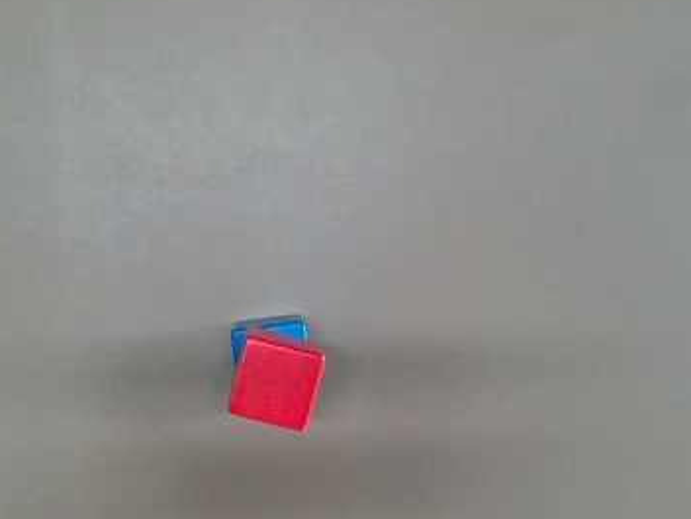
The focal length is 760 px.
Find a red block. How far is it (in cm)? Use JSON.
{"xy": [282, 369], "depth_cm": 45.4}
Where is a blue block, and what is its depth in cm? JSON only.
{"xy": [290, 326], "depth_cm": 49.9}
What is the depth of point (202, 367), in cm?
55.2
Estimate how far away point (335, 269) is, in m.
0.54
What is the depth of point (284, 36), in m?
0.53
